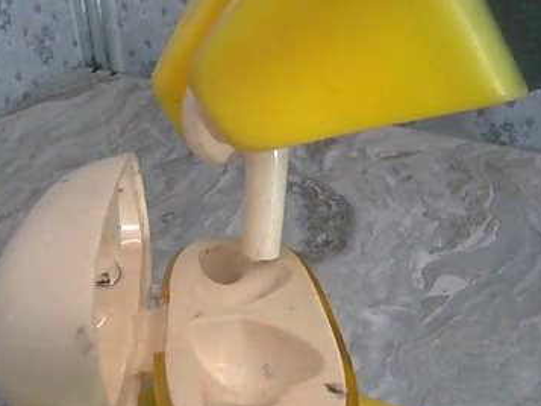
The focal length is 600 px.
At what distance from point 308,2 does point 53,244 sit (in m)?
0.037

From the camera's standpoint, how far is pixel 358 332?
0.416 meters

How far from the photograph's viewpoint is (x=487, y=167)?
0.594 meters

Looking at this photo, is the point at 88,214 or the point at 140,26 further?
the point at 140,26

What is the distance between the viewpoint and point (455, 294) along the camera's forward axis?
45.0 centimetres

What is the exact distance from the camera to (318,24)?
0.061 meters

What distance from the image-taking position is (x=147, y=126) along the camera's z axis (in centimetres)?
63.4

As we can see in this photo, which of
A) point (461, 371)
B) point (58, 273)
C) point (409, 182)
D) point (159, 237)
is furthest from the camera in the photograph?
point (409, 182)

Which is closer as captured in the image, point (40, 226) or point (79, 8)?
point (40, 226)

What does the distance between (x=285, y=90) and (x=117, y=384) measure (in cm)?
3.6

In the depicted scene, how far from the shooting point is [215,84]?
0.209ft

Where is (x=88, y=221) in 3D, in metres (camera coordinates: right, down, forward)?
(-0.020, 0.002, 0.065)

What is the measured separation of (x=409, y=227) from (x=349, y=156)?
0.380 ft

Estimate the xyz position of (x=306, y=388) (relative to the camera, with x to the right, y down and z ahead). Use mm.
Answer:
(4, 19, 62)

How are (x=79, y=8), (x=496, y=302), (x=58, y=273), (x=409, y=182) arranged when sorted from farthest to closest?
1. (x=79, y=8)
2. (x=409, y=182)
3. (x=496, y=302)
4. (x=58, y=273)

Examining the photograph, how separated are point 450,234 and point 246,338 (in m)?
0.466

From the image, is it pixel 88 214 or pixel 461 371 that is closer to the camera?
pixel 88 214

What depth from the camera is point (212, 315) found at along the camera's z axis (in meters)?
0.070

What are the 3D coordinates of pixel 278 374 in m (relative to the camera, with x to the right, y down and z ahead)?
(0.001, 0.019, 0.066)

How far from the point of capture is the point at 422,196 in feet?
1.803

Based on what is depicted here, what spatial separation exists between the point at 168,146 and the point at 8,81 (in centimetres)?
23.3

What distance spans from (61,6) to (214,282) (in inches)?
29.83

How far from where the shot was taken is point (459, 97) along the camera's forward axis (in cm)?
6.3
